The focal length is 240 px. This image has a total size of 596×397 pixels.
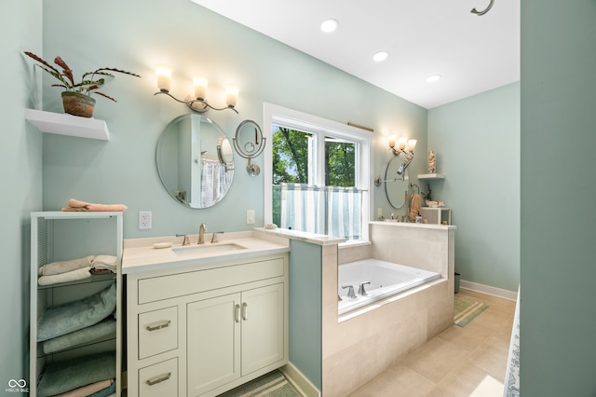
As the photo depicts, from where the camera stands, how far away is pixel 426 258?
104 inches

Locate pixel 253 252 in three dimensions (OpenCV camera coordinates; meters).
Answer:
(-0.29, 0.35, 1.58)

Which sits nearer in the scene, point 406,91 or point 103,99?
point 103,99

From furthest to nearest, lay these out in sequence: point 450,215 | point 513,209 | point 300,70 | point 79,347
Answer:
point 450,215 > point 513,209 > point 300,70 > point 79,347

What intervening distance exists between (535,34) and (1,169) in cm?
172

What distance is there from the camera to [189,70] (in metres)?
1.92

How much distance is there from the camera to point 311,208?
276 centimetres

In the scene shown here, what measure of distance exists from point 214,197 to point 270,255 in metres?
0.72

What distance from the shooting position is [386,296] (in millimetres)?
1983

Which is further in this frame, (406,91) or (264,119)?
(406,91)

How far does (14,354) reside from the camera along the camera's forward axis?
3.50 feet

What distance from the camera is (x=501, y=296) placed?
3287mm

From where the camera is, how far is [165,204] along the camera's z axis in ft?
5.96

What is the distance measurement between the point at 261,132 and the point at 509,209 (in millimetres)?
3376

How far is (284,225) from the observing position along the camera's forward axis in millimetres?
2502

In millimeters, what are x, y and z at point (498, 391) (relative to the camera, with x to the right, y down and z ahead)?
(1356, 1306, 1645)

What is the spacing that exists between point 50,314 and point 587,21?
2.22 m

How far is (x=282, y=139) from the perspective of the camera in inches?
101

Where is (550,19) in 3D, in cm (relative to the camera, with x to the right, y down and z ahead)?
(49, -35, 48)

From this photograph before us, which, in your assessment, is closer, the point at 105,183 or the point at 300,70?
the point at 105,183

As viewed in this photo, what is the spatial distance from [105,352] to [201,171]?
1.34 m

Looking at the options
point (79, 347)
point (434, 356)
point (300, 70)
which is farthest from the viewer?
point (300, 70)

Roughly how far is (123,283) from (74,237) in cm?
45
